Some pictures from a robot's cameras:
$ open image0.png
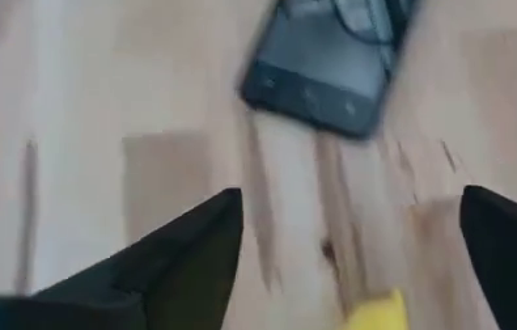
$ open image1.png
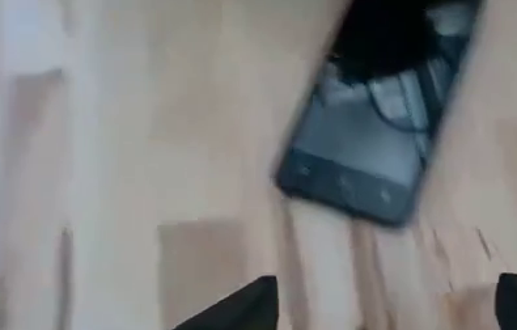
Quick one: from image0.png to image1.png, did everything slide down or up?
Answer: Down.
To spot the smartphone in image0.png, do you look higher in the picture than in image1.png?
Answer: Yes.
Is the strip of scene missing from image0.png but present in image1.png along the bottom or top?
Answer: Top.
